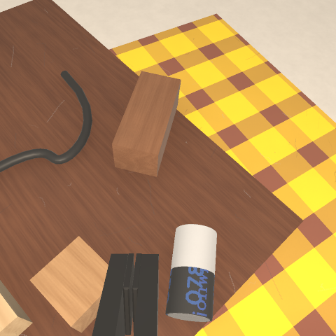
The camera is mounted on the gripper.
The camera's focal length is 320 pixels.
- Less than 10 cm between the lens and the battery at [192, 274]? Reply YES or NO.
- NO
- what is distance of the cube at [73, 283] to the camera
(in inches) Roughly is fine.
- It's roughly 7 in from the lens.
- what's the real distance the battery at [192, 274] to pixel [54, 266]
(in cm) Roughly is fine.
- The distance is about 7 cm.
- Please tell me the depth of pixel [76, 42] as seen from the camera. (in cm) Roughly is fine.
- Pixel [76, 42] sits about 31 cm away.
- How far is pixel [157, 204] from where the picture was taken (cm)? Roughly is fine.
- It's roughly 23 cm from the lens.
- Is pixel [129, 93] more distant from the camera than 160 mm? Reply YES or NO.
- YES
